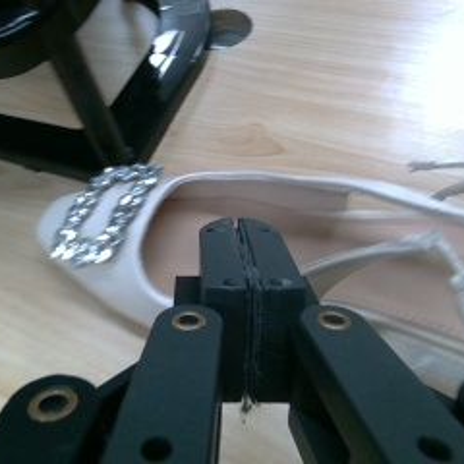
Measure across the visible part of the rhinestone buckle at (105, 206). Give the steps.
Real size ≈ 5.3 cm
Endpoints: (72, 266), (128, 167)
Apparent size = √((128 − 72)² + (266 − 167)²) = 114 px
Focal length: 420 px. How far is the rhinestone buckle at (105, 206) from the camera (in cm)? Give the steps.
Distance = focal length × real size / apparent size = 420 × 5.3 / 114 = 19.5 cm
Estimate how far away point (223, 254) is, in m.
0.091
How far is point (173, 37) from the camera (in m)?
0.295
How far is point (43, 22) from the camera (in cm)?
16.1
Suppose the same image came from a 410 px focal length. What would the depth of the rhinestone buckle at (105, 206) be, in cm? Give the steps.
Distance = focal length × real size / apparent size = 410 × 5.3 / 114 = 19.1 cm
